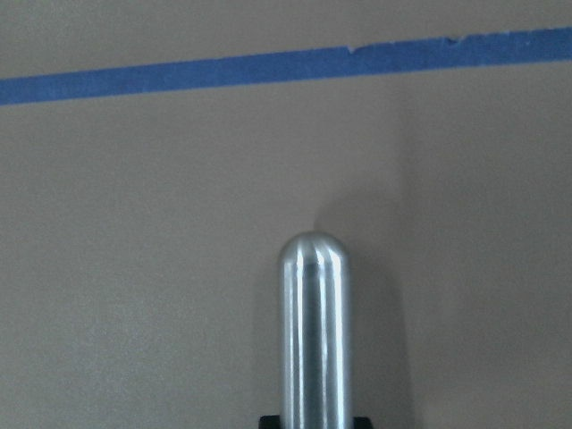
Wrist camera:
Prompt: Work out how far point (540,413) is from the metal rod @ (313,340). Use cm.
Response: Roughly 9.0 cm.

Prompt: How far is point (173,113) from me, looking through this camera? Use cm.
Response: Roughly 15.2 cm.

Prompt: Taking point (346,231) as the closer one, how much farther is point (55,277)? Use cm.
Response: Roughly 2.6 cm.

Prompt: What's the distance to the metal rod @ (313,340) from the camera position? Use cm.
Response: Roughly 13.6 cm.

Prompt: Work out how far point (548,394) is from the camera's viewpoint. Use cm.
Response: Roughly 14.8 cm.

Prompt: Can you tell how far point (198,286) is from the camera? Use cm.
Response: Roughly 16.4 cm.

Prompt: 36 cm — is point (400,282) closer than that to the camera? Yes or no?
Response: Yes.

